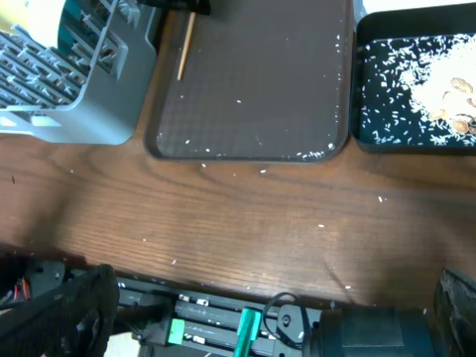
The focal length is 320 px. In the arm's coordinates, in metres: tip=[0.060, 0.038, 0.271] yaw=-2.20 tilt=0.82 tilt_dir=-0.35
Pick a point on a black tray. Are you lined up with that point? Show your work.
Black tray: at (381, 108)
Spot straight below the gripper: (346, 295)
Offset right in the image ≈ 0.059 m
Offset up in the image ≈ 0.218 m
Image right, in the arm's axes = (cos(yaw), sin(yaw)) = (cos(-2.20), sin(-2.20)) = (-0.589, -0.808)
Image up, in the arm's axes = (-sin(yaw), cos(yaw)) = (0.808, -0.589)
Move = offset right × image right + offset up × image up = 0.059 × (-0.589, -0.808) + 0.218 × (0.808, -0.589) = (0.141, -0.176) m
Target = tip + move = (0.060, 0.038) + (0.141, -0.176) = (0.201, -0.138) m
Distance to move = √(0.141² + (-0.176)²) = 0.226 m
Lined up (within 0.02 m)? 0.226 ≥ 0.02, so no
